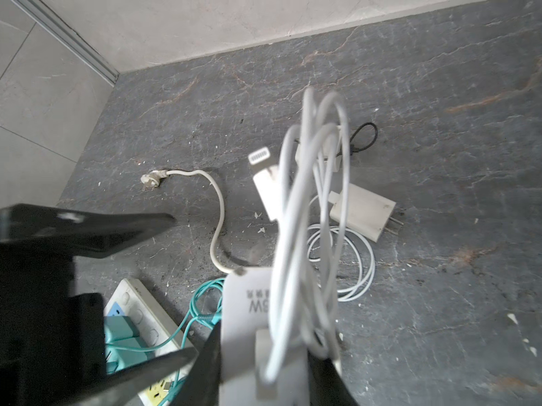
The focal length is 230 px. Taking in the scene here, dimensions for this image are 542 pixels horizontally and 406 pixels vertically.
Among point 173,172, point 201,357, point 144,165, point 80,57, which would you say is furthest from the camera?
point 80,57

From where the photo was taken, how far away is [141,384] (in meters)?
0.107

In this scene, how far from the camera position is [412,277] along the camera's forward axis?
0.247 meters

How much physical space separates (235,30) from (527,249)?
0.570m

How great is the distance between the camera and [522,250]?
223 mm

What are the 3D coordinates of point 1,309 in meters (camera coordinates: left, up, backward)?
(0.129, -0.048, -0.105)

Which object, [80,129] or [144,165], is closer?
[144,165]

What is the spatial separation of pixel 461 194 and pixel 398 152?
0.264ft

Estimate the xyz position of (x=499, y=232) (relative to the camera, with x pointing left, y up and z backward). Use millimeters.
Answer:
(-227, -28, -233)

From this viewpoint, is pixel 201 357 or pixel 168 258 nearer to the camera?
pixel 201 357

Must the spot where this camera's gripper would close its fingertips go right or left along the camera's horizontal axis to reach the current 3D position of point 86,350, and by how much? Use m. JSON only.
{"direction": "left", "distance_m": 0.111}

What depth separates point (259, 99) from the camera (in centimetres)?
41.9

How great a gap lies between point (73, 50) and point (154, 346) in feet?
2.586

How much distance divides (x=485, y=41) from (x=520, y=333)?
32.0 centimetres

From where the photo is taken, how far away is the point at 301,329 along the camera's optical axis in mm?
74

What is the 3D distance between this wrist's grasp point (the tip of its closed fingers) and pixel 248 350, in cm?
2.2

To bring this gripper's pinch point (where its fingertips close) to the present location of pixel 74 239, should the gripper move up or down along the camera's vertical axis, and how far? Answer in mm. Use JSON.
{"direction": "up", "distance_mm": 31}

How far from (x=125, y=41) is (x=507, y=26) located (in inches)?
30.48

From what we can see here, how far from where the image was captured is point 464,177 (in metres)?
0.259

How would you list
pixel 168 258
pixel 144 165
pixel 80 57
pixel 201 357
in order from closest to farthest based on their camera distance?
pixel 201 357, pixel 168 258, pixel 144 165, pixel 80 57

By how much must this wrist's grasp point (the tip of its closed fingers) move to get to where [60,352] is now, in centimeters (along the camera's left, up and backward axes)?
(11.5, -2.9, -3.0)

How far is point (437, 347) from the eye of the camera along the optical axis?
0.729ft

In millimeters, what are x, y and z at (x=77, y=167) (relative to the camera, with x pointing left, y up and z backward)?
(523, 90, -600)

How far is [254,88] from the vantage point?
0.433 metres

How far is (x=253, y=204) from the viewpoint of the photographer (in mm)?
352

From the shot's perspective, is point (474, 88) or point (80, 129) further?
point (80, 129)

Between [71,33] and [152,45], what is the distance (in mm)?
246
